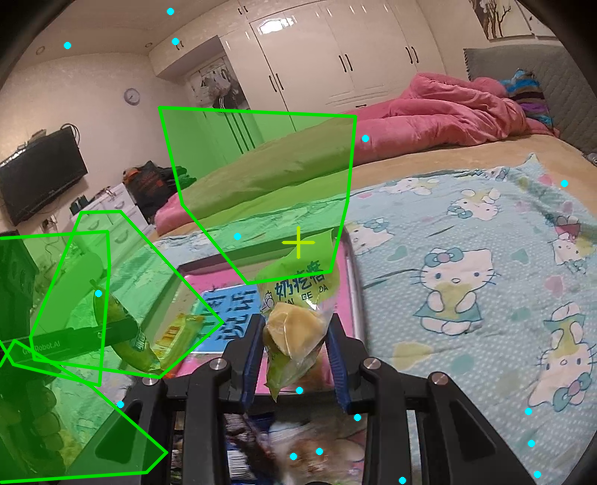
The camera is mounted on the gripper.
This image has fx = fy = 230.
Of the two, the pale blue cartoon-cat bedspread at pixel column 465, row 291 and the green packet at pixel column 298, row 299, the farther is the pale blue cartoon-cat bedspread.
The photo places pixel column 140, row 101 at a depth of 1685 millimetres.
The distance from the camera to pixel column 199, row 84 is 2403 millimetres.
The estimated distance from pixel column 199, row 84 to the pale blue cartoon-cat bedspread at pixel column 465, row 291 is 3791 millimetres.
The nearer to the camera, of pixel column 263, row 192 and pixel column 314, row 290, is pixel column 314, row 290.
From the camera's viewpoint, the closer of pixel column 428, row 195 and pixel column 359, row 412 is pixel column 359, row 412.
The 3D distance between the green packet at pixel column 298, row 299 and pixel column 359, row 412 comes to 70 millimetres.
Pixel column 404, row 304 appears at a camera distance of 212 millimetres.
